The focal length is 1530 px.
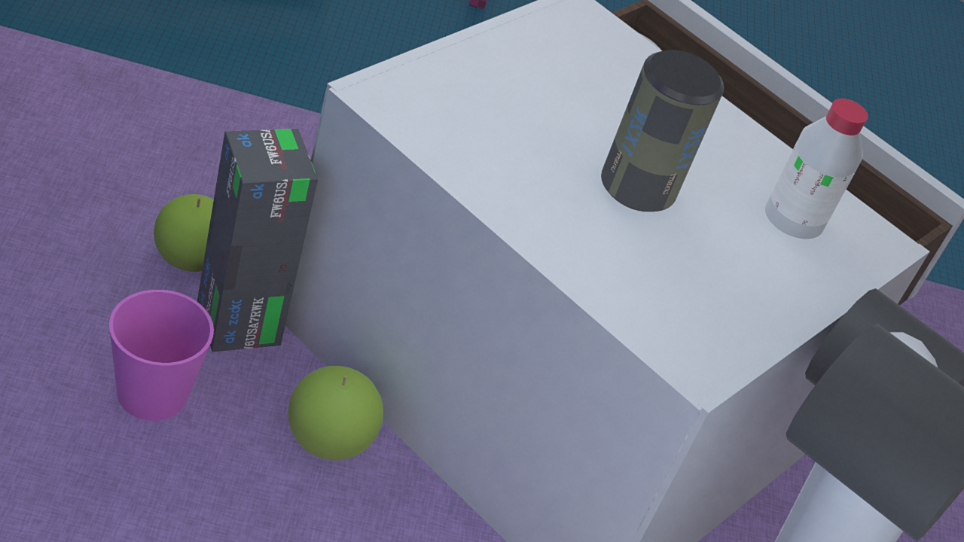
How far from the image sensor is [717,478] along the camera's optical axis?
1.272 m

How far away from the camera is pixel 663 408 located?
1.131 m

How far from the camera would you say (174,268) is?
4.824ft

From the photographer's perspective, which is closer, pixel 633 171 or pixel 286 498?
pixel 633 171

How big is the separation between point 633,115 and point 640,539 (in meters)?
0.336

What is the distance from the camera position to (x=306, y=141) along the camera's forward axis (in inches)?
64.96

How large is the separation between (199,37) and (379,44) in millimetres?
397

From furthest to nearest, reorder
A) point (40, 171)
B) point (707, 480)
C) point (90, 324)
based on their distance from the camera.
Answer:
1. point (40, 171)
2. point (90, 324)
3. point (707, 480)

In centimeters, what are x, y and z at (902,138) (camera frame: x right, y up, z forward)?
(99.6, 31.5, 361.4)

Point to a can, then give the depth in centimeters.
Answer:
(661, 130), 118.9 centimeters

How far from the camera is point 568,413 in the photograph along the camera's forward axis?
3.968 ft

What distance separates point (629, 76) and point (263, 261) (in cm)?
36.9

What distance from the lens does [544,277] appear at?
116.8cm

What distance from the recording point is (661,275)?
120.1 centimetres

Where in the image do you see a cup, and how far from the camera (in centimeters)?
[160, 340], 135.5 centimeters

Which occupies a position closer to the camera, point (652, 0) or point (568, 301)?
point (568, 301)

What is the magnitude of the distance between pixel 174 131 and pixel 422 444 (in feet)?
1.552

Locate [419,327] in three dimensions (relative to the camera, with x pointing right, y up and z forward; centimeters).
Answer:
(-5.4, -4.8, 130.4)

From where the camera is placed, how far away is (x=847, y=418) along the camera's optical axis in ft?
2.872
